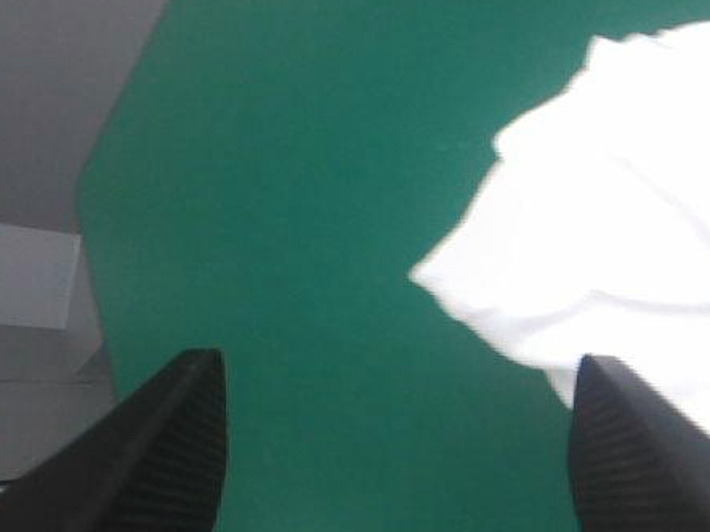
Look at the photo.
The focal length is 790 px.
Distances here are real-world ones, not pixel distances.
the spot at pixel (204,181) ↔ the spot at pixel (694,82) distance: 12.6 inches
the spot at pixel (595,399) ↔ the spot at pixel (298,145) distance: 12.7 inches
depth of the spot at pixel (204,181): 19.3 inches
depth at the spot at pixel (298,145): 16.3 inches
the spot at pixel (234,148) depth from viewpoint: 18.4 inches
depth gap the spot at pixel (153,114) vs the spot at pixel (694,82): 12.8 inches
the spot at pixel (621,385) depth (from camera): 4.2 inches
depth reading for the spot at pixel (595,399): 4.3 inches
